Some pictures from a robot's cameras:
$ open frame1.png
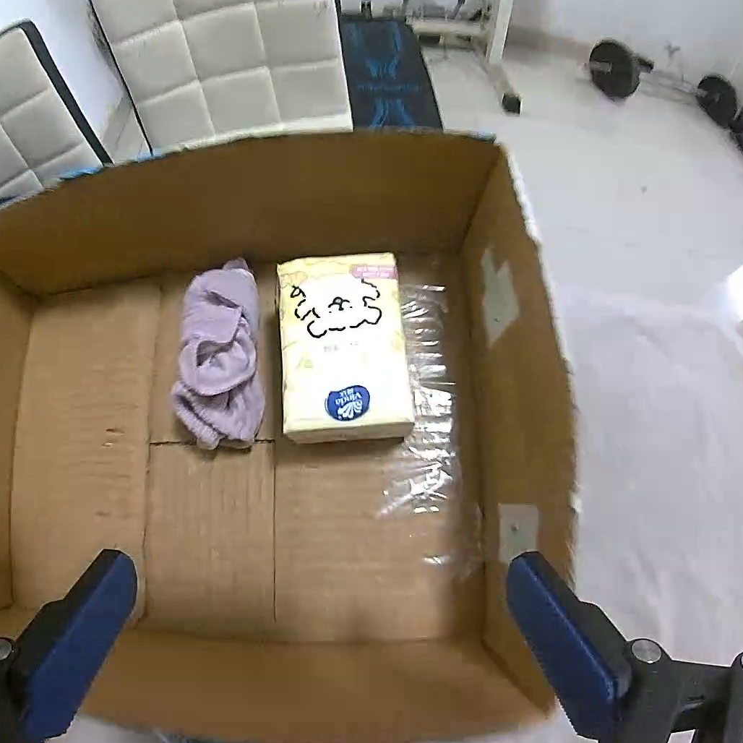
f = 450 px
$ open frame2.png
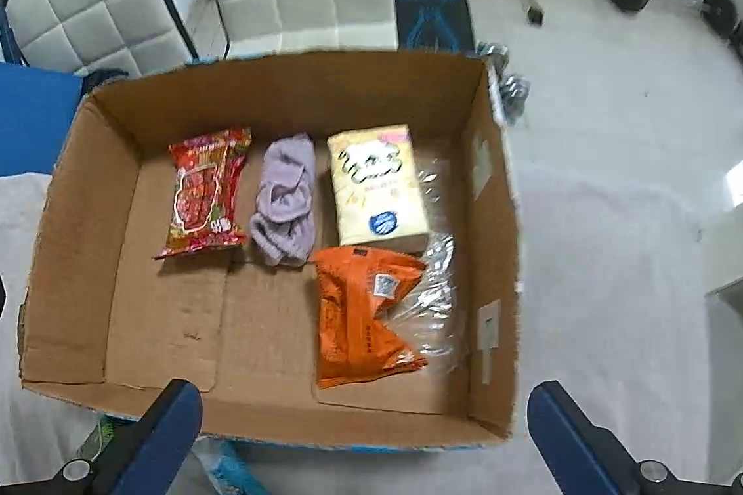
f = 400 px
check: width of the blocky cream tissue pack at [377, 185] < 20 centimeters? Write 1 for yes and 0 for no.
1

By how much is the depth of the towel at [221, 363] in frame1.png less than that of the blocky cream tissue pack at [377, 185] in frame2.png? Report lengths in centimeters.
6.2 centimeters.

